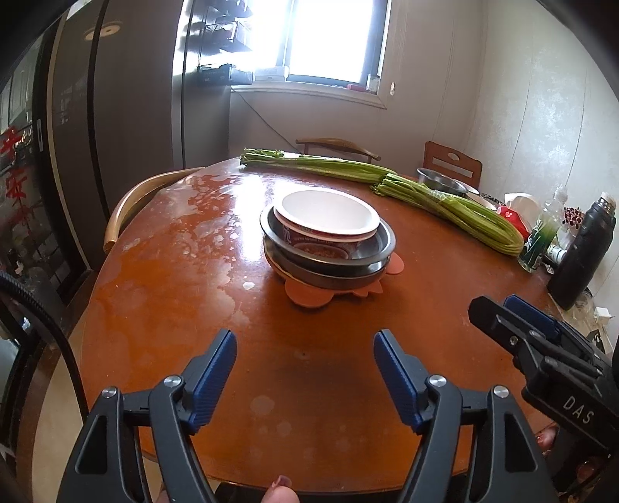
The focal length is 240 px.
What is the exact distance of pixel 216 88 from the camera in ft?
2.795

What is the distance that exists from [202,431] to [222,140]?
1383mm

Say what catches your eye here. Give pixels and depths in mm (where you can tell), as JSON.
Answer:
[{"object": "grey metal bowl", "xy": [381, 244], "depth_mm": 242}, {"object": "white paper bowl", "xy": [329, 213], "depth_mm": 258}, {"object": "orange mat", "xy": [310, 296], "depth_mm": 222}, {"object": "grey metal plate", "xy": [337, 281], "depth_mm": 219}, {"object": "black flask", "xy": [584, 248]}, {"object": "round wooden table", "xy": [186, 294], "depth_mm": 234}]

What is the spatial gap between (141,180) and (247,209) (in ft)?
2.429

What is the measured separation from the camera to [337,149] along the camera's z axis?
1.265 meters

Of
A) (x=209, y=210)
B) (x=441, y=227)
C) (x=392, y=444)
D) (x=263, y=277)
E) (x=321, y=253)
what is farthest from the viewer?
(x=441, y=227)

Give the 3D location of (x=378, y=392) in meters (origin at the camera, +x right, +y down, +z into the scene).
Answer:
(0.062, 0.107, 0.181)

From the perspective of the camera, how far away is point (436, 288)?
0.978ft

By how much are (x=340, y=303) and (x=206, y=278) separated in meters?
0.155

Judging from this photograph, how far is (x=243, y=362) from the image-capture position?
0.189 meters

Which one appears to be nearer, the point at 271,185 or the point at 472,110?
the point at 271,185

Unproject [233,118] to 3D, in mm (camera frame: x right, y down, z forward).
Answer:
(-442, -908, 1156)

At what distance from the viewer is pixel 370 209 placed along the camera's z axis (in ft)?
0.813

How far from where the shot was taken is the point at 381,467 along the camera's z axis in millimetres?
128

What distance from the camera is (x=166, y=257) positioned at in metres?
0.274

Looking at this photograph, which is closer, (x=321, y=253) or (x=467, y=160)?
(x=321, y=253)

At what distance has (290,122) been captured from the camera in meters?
1.198
